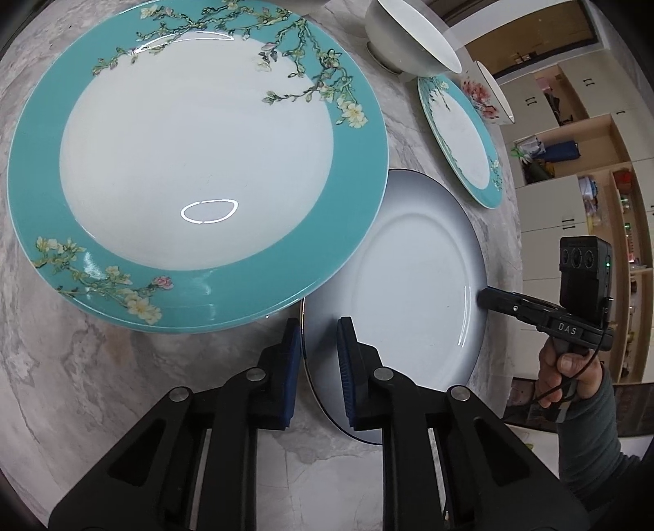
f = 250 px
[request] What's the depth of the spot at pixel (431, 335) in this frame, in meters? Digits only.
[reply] 0.204
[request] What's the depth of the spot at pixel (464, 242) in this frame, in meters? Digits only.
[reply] 0.235
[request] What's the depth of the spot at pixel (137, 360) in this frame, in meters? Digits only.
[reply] 0.102
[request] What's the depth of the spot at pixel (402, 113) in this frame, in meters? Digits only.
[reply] 0.224
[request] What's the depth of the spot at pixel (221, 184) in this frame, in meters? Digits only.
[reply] 0.134
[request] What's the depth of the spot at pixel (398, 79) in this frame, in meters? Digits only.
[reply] 0.233
